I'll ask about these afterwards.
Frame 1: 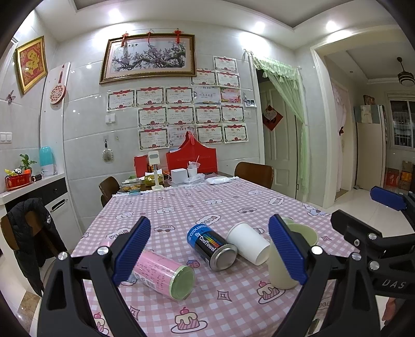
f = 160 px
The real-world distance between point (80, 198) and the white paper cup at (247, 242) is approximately 1.62 m.
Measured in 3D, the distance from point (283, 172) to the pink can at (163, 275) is 2.53 m.
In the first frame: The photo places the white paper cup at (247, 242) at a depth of 0.29 m.
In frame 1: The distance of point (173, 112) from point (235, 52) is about 1.08 m.
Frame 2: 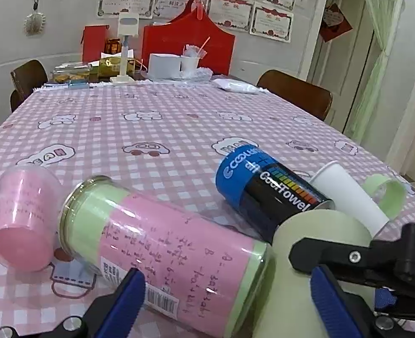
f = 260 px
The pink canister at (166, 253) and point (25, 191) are 0.13 m apart.
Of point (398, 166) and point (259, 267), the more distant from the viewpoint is point (398, 166).
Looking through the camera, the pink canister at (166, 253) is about 0.13 m away.
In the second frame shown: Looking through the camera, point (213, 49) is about 1.12 m away.
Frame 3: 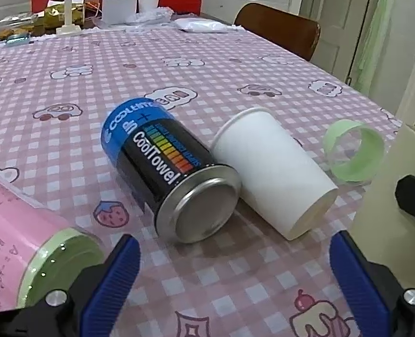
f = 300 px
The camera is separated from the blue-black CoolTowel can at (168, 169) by 0.17 m.
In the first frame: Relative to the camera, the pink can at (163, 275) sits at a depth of 0.20 m.
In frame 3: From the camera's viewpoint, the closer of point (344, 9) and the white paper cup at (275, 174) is the white paper cup at (275, 174).
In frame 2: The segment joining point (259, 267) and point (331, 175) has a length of 0.16 m.
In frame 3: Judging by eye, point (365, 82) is 2.05 m from the camera.
